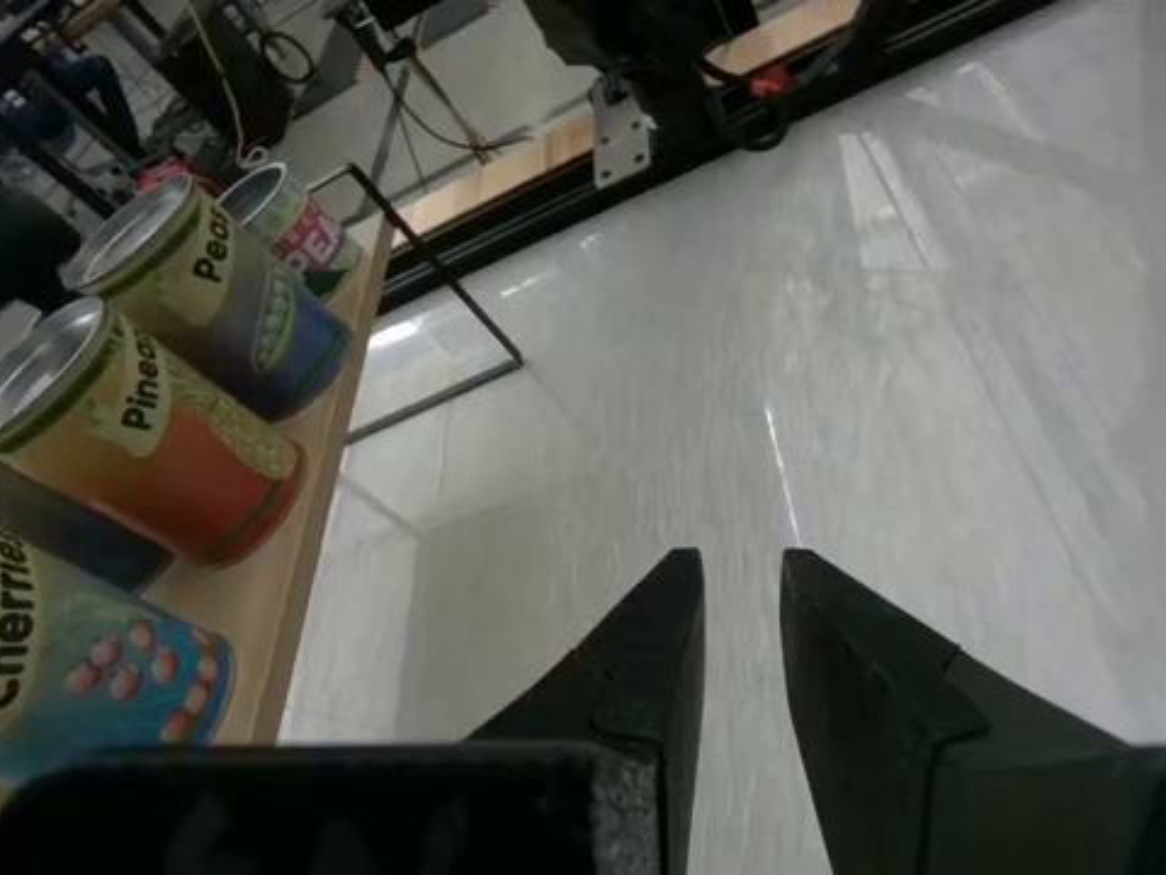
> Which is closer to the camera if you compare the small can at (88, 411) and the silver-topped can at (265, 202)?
the small can
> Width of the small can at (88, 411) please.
0.060 m
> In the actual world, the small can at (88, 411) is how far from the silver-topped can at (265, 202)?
0.160 m
